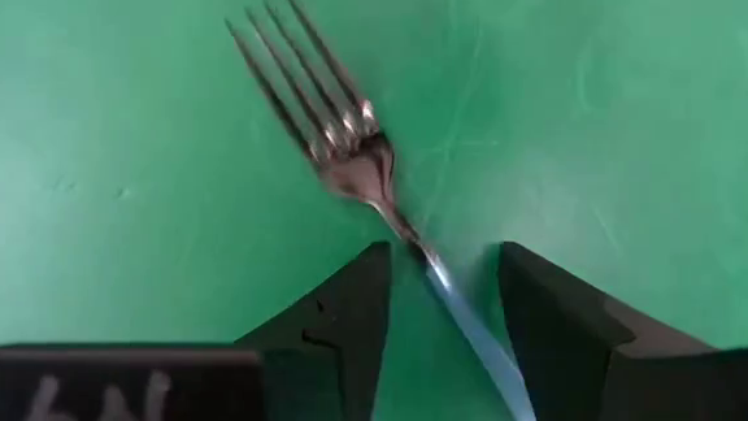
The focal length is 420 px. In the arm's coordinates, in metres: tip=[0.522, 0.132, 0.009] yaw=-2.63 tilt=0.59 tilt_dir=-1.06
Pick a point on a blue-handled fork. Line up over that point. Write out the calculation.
Blue-handled fork: pixel (373, 187)
Spot straight below the gripper: (445, 261)
Error right in the image ≈ -0.019 m
Error up in the image ≈ 0.019 m
Image right, in the arm's axes = (cos(yaw), sin(yaw)) = (cos(-2.63), sin(-2.63)) = (-0.872, -0.490)
Image up, in the arm's axes = (-sin(yaw), cos(yaw)) = (0.490, -0.872)
Move = error right × image right + error up × image up = -0.019 × (-0.872, -0.490) + 0.019 × (0.490, -0.872) = (0.026, -0.007) m
New position = tip + move = (0.522, 0.132) + (0.026, -0.007) = (0.548, 0.125) m
Length of the move = √(0.026² + (-0.007)²) = 0.027 m
Lined up already (within 0.02 m)? 0.027 ≥ 0.02, so no
